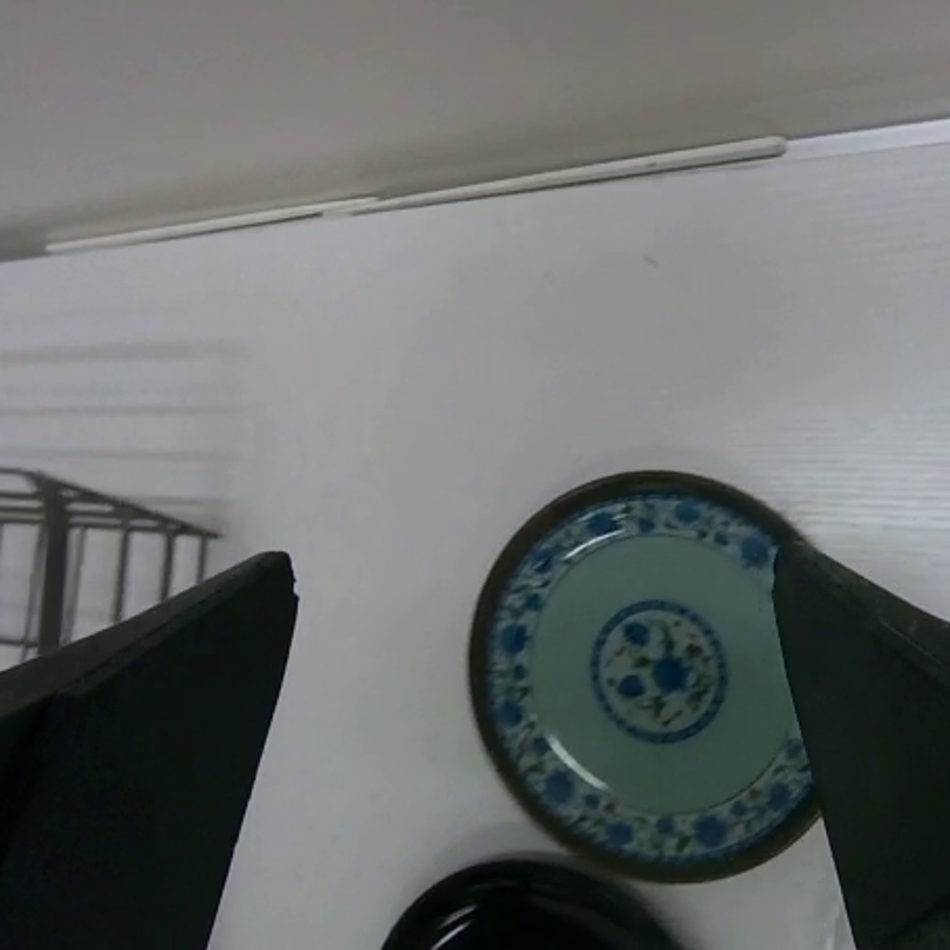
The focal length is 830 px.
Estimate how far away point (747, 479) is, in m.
0.322
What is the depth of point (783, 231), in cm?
32.8
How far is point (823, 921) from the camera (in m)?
0.294
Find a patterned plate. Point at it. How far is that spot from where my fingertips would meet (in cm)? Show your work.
Where the fingertips would meet: pixel (533, 566), depth ~ 14.9 cm
Patterned plate: pixel (634, 709), depth ~ 32.4 cm
Ahead = object depth - fingertip depth = 32.4 - 14.9 = 17.5 cm
Right of the fingertips ~ 3.3 cm
Down from the fingertips ~ 7.9 cm
Total distance = sqrt(ahead**2 + right**2 + down**2) = sqrt(17.5**2 + 3.3**2 + 7.9**2) = 19.5 cm
